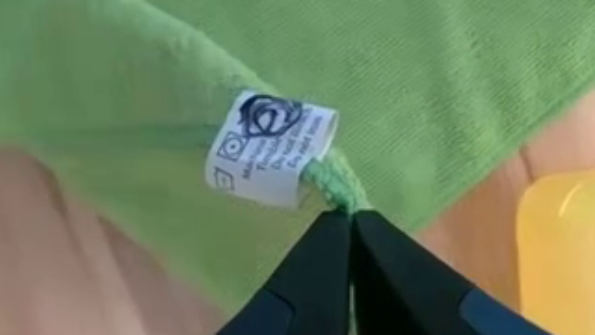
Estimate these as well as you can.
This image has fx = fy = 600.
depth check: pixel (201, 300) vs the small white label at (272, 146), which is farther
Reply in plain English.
That would be pixel (201, 300).
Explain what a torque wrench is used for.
It tightens bolts or nuts to a set amount of turning force.
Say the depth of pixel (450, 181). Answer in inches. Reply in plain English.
The depth is 9.8 inches.
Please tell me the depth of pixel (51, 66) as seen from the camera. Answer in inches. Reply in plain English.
7.8 inches or so.
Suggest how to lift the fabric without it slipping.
pinch a thick fold or edge firmly
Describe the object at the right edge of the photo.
a smooth yellow-orange object with a rounded corner
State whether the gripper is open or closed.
closed
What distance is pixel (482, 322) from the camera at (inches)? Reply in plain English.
Roughly 2.6 inches.
